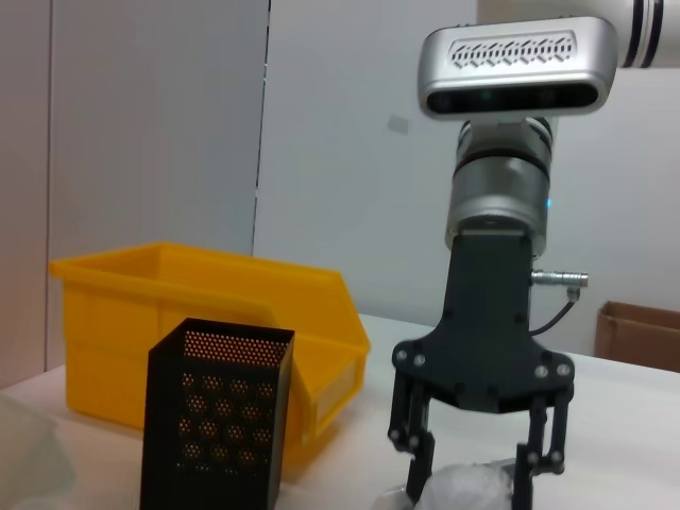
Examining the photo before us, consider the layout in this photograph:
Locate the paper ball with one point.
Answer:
[468,492]

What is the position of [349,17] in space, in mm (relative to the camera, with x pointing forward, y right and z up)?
(885, 22, 327)

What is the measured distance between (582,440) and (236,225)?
535 millimetres

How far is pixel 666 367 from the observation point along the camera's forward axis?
7.852 ft

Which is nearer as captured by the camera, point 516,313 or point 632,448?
point 516,313

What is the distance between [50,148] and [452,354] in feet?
1.352

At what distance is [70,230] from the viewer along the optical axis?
0.595m

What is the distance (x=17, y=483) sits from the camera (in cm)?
35.8

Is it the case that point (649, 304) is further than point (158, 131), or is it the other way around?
point (649, 304)

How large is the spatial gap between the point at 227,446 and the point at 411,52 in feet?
2.156

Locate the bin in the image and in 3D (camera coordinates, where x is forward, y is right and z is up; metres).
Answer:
[203,308], at (0.446, -0.089, -0.035)

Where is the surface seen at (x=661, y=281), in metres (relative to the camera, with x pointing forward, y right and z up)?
(2.538, 1.276, -0.090)

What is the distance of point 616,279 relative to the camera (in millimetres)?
2574

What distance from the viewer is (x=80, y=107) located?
1.922 ft

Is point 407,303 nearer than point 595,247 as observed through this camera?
Yes

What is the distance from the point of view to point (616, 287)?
2.578 m

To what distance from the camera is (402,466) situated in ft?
1.572

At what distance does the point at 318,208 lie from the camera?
36.77 inches

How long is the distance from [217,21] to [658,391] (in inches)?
25.77
